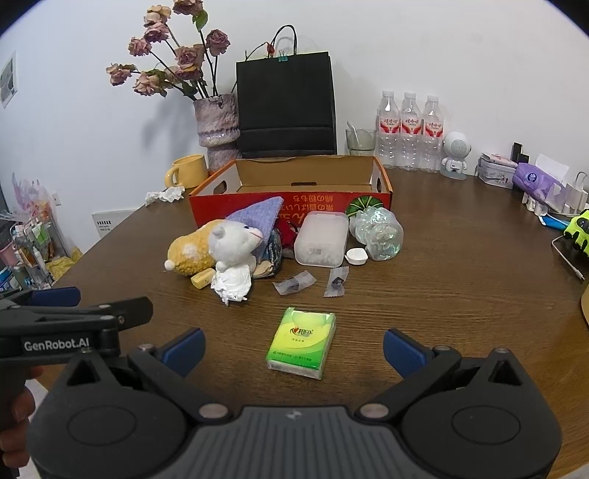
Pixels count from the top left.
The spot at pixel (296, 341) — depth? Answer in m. Approximately 0.24 m.
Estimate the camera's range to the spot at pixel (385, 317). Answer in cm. Approximately 28 cm.
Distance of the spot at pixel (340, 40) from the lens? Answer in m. Approximately 0.56 m.
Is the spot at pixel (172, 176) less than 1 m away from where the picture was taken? Yes.
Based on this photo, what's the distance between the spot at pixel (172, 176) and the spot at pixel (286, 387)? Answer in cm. Approximately 64 cm.
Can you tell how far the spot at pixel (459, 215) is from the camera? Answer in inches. Approximately 18 in.
